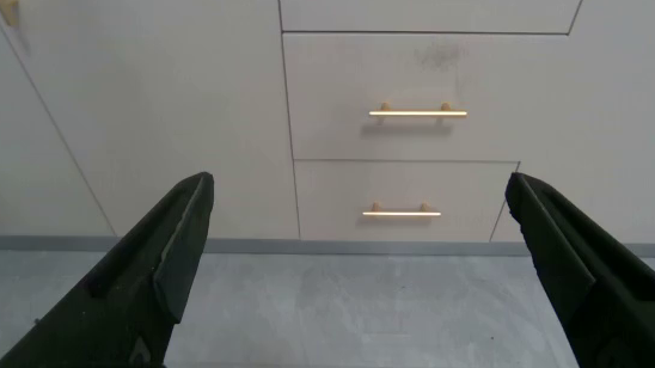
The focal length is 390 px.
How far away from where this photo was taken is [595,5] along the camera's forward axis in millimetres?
509

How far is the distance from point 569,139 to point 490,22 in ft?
0.845

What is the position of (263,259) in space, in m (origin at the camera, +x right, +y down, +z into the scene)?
(-0.144, 0.172, 0.883)

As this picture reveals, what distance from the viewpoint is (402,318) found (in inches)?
30.64

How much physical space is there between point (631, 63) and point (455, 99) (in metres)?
0.251

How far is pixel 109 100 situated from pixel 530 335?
0.862 meters

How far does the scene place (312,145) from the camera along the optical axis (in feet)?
2.130

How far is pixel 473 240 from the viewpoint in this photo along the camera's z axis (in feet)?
2.603

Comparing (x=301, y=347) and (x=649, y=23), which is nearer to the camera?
(x=649, y=23)

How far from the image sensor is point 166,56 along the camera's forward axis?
56.3cm

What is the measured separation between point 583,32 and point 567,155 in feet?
0.695

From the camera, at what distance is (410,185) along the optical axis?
0.702m

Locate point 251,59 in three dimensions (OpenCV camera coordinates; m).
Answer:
(-0.108, -0.177, 0.559)

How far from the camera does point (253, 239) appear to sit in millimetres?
863

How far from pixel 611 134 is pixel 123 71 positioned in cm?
77.1

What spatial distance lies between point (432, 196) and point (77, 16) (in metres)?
0.612

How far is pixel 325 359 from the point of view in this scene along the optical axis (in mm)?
721

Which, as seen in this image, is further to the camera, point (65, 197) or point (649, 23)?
point (65, 197)

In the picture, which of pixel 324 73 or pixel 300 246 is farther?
pixel 300 246

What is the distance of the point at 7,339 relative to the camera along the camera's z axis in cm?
77.1

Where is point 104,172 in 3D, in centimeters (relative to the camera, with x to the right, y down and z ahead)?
(-40.1, -2.0, 70.8)
